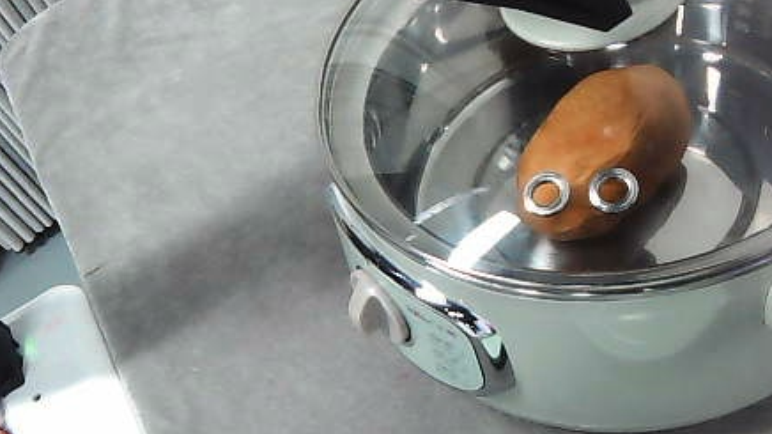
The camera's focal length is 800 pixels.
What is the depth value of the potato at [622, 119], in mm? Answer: 349 mm
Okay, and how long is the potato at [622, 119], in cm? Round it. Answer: 9 cm
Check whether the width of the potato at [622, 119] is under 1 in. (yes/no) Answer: No
